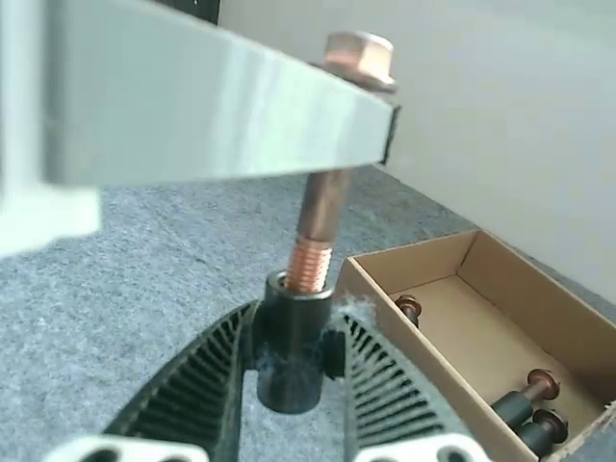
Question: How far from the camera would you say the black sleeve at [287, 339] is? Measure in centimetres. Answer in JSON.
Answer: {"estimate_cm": 11}

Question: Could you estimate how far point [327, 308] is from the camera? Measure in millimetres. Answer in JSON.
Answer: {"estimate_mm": 113}

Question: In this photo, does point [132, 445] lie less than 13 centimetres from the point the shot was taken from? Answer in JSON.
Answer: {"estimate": true}

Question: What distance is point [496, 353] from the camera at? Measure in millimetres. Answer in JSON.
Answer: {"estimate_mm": 326}

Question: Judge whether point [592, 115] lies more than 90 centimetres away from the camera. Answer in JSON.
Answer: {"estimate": false}

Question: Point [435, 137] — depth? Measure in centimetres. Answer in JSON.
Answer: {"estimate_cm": 51}

